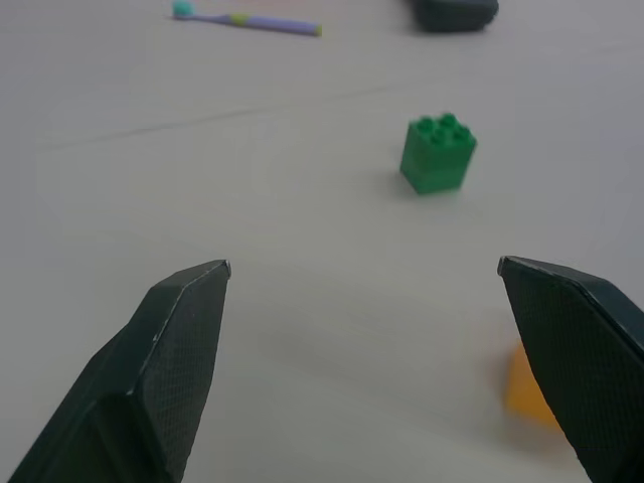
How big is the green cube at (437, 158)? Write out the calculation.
Actual size ≈ 4.8 cm
Endpoints: (430, 193), (446, 114)
Size in pixels = √((446 − 430)² + (193 − 114)²) = 81 px
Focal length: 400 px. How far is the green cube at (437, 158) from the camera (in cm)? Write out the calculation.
Distance = focal length × actual size / size in pixels = 400 × 4.8 / 81 = 23.7 cm
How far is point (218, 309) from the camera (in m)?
0.09
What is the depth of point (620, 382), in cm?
6.2
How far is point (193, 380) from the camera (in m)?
0.07
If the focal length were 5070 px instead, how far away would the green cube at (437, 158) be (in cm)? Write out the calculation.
Distance = focal length × actual size / size in pixels = 5070 × 4.8 / 81 = 300.4 cm
